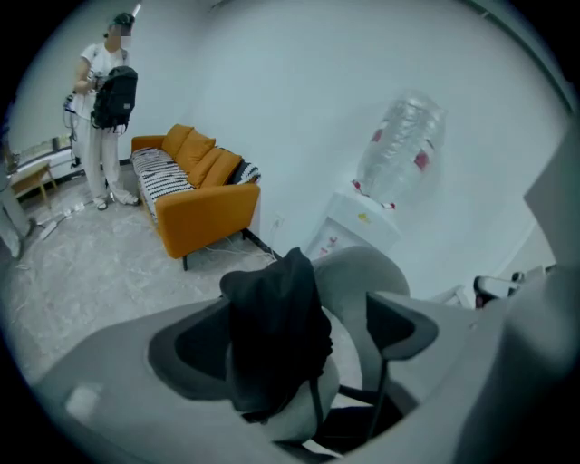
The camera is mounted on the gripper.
[request] Is point x=314, y=218 farther from the camera than the bottle at pixel x=399, y=149?
[reply] Yes.
[request] Which one is more distant from the lens: point x=199, y=180 or point x=410, y=245?
[reply] Point x=199, y=180.
[request] Depth-wise, which is further back, point x=188, y=242 or point x=279, y=238?
[reply] Point x=279, y=238.
[request] Does point x=325, y=217 fall at a range of less than 70 cm from the camera?
[reply] Yes.
[request] In this image, is point x=211, y=249 over 48 cm away from the camera?
[reply] Yes.
[request] Quick check: how far is point x=410, y=245 from point x=211, y=249?
[reply] Approximately 136.8 cm.
